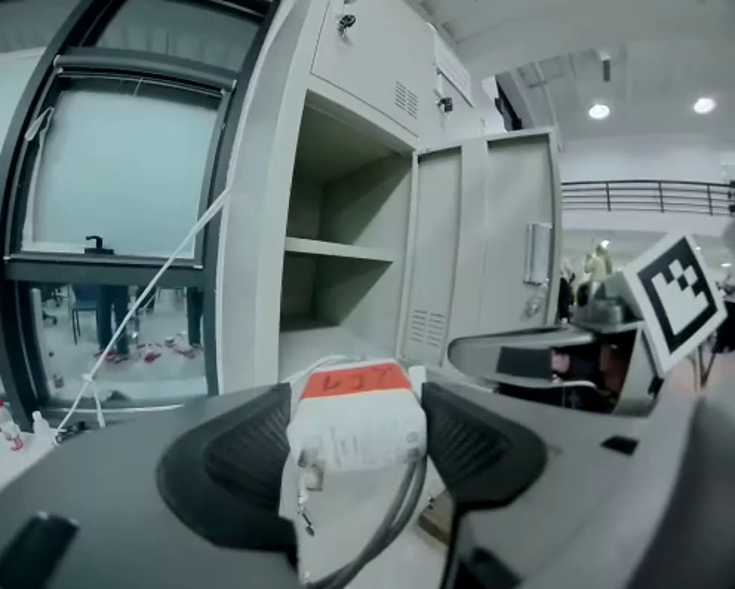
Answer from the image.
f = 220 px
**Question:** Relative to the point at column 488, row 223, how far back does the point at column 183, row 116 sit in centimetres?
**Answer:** 25.6 centimeters

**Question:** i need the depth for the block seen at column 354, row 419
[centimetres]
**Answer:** 8.4 centimeters

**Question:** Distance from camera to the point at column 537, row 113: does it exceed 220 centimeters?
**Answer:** yes

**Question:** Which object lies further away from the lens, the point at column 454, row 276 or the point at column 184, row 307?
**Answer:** the point at column 184, row 307

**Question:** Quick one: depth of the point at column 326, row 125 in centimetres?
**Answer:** 32.1 centimeters

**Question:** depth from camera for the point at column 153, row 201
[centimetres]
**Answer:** 61.3 centimeters

